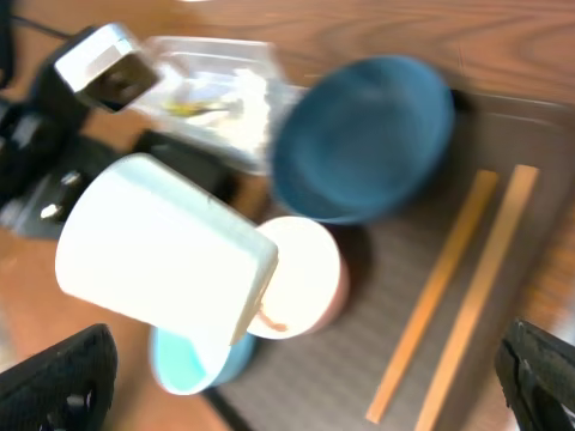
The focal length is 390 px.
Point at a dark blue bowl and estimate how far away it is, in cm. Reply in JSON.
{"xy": [364, 135], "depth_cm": 44.9}
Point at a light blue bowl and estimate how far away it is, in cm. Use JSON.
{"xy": [193, 365], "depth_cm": 43.0}
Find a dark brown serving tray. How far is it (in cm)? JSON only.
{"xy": [302, 389], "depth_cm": 36.3}
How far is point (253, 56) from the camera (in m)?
0.540
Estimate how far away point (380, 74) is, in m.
0.429
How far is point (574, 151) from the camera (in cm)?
32.2
